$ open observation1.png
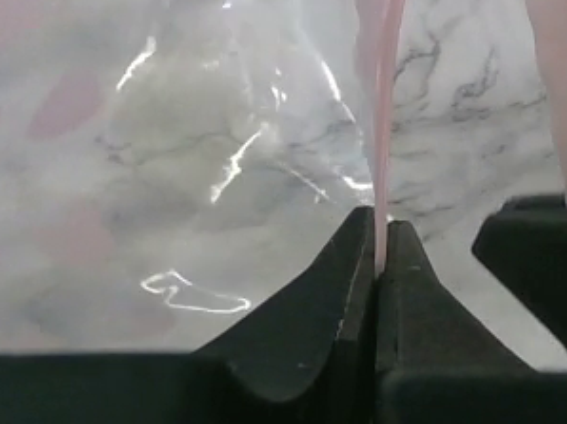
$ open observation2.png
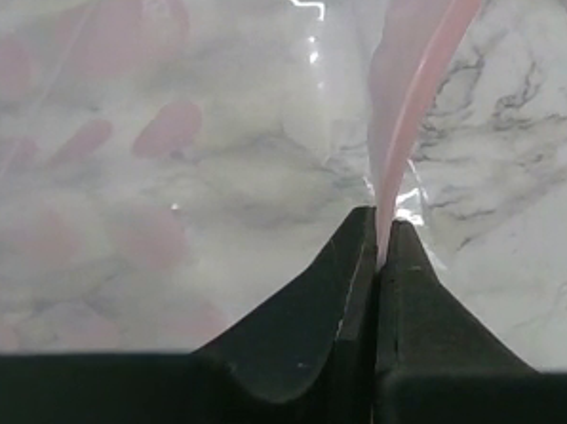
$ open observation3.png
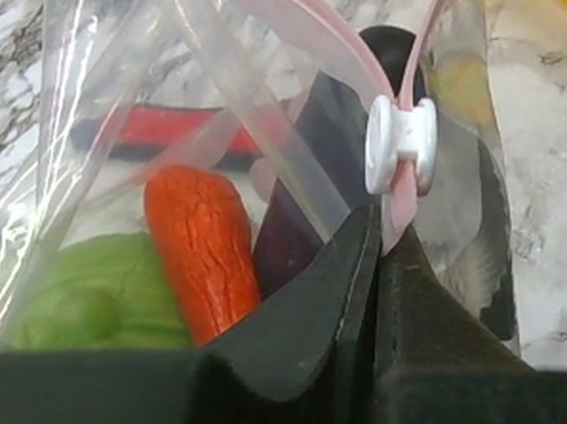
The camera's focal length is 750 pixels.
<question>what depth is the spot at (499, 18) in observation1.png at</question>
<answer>29.9 cm or so.</answer>
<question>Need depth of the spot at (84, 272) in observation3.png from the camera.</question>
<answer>Roughly 31.0 cm.</answer>
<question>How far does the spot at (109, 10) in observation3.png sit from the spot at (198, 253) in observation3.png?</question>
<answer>Approximately 25.2 cm.</answer>
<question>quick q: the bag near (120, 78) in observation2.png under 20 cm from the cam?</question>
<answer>nope</answer>
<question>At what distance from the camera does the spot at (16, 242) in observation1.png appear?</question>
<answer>It's 33.3 cm away.</answer>
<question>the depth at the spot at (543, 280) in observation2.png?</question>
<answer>32.6 cm.</answer>
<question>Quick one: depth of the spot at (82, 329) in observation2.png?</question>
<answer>I'd say 35.3 cm.</answer>
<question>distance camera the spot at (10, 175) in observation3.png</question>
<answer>Somewhere near 45.2 cm.</answer>
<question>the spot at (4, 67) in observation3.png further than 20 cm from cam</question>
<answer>yep</answer>
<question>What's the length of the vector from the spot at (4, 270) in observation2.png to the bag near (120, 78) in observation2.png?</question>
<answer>Close to 9.9 cm.</answer>
